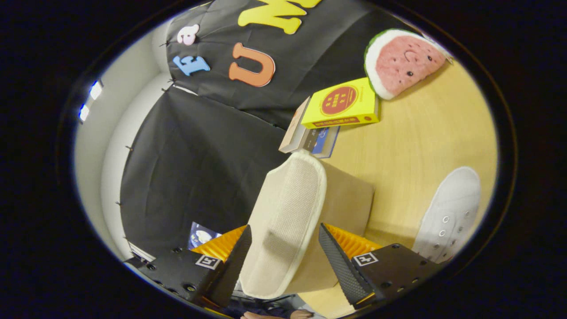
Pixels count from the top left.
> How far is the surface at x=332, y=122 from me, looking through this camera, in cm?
38.1 cm
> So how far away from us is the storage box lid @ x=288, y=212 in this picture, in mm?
139 mm
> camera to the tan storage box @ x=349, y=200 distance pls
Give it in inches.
7.4 in
